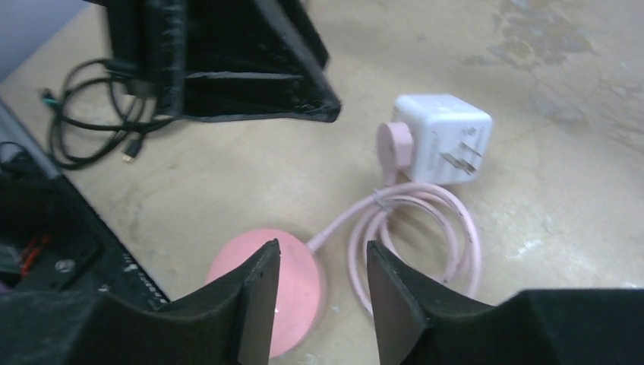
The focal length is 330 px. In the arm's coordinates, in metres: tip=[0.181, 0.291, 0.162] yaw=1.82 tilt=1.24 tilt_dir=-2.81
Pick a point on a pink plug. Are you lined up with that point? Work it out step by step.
Pink plug: pixel (394, 140)
Spot straight below the gripper: (363, 286)
Offset right in the image ~ 0.037 m
Offset up in the image ~ 0.091 m
Image right, in the arm's axes = (cos(yaw), sin(yaw)) = (cos(1.82), sin(1.82)) = (-0.247, 0.969)
Image up, in the arm's axes = (-sin(yaw), cos(yaw)) = (-0.969, -0.247)
Move = offset right * image right + offset up * image up = 0.037 * (-0.247, 0.969) + 0.091 * (-0.969, -0.247) = (-0.097, 0.013) m
Target = tip + move = (0.181, 0.291) + (-0.097, 0.013) = (0.084, 0.304) m
Length of the move = sqrt((-0.097)**2 + 0.013**2) = 0.098 m
Lined up (within 0.02 m)? 0.098 >= 0.02, so no
